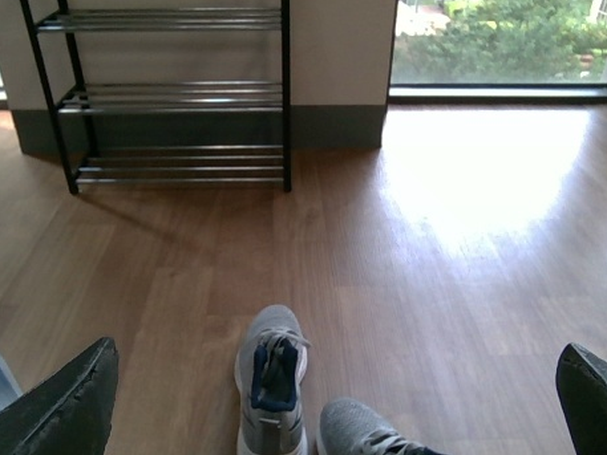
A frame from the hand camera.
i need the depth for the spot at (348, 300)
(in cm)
88.4 cm

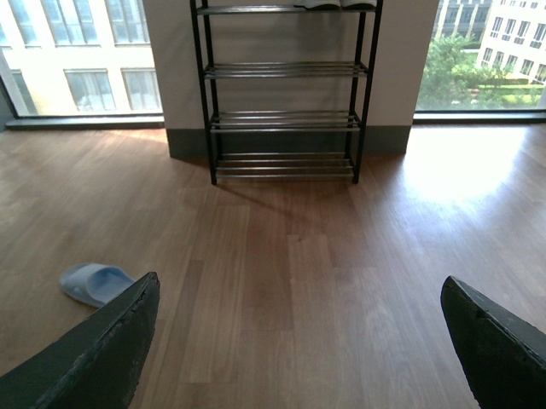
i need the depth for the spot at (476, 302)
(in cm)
8.4 cm

